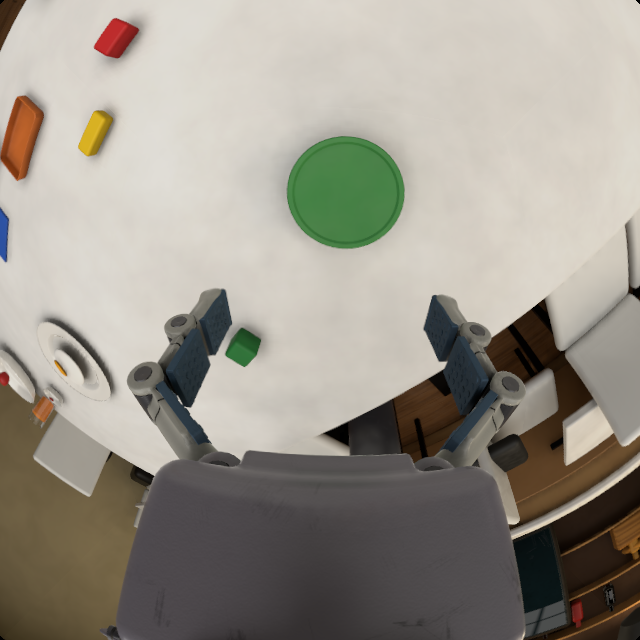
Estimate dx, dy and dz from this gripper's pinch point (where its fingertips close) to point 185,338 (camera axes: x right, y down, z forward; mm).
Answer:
(-59, 14, -39)

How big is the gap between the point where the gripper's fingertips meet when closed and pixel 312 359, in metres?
0.288

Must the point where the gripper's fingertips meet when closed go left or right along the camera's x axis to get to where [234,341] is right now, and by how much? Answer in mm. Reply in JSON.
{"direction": "left", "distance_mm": 122}

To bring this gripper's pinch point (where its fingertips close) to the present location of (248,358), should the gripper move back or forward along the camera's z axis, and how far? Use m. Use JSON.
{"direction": "forward", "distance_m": 0.232}

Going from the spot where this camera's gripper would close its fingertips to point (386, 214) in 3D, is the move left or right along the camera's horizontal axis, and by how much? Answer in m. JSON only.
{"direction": "right", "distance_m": 0.056}

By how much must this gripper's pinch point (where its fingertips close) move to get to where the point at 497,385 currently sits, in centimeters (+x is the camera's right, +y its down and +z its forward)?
(5.8, 2.9, -6.0)

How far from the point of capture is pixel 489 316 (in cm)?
36.0

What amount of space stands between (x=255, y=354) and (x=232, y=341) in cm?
3.9

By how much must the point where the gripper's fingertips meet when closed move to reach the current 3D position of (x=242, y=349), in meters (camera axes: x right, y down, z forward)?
(-0.111, 0.047, 0.222)

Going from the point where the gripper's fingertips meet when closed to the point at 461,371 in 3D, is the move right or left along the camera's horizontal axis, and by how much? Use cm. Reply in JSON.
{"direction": "right", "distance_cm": 5.3}

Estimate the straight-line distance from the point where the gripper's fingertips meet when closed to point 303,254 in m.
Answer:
0.196

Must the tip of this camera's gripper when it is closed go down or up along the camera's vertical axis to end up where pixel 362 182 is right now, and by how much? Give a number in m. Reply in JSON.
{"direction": "up", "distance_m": 0.112}

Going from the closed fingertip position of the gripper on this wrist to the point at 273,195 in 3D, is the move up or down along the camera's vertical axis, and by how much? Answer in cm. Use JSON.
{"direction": "up", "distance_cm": 13.3}

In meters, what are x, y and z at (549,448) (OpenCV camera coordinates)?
(1.380, 0.773, 1.083)

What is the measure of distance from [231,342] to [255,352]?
40 millimetres

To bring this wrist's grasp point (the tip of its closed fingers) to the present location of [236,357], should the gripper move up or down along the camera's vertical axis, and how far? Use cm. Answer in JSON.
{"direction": "down", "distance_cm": 6.0}

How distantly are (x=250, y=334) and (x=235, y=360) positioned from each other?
44 mm

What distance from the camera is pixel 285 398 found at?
480 mm

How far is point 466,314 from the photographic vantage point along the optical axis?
0.360 metres

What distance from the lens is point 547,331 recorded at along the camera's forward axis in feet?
4.224
